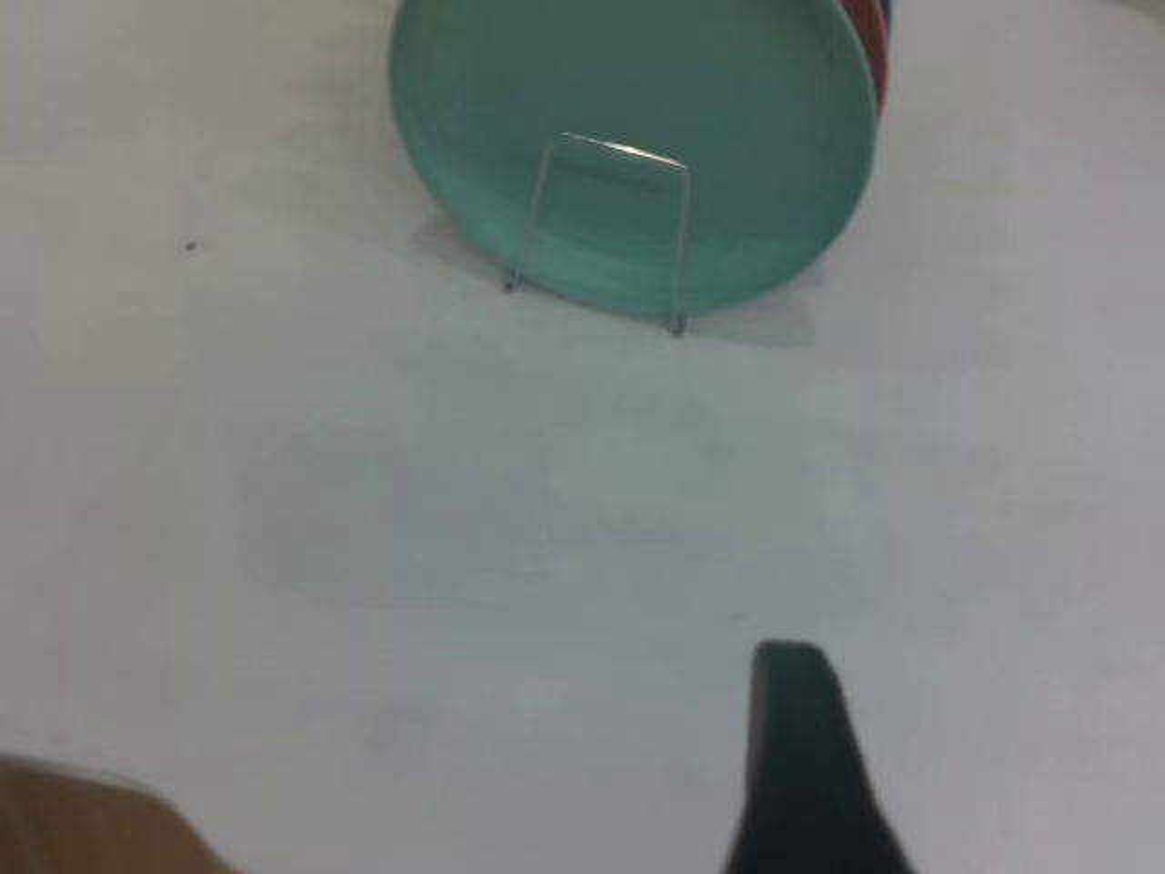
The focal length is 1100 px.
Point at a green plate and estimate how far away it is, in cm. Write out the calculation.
Position in the image: (639, 139)
Opposite edges: (414, 168), (871, 168)
Apparent size = 871 - 414 = 457 px
Physical size ≈ 20.9 cm
Depth = focal length · physical size / apparent size = 1100 · 20.9 / 457 = 50.3 cm
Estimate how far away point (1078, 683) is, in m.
0.461
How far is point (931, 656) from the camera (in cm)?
46.1
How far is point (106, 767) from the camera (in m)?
0.407
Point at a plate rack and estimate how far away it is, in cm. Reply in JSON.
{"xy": [685, 233], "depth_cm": 53.0}
